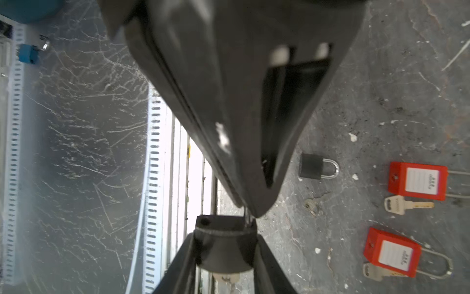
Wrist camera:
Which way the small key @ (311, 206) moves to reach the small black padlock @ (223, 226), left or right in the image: left.
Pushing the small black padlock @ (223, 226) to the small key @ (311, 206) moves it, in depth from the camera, farther
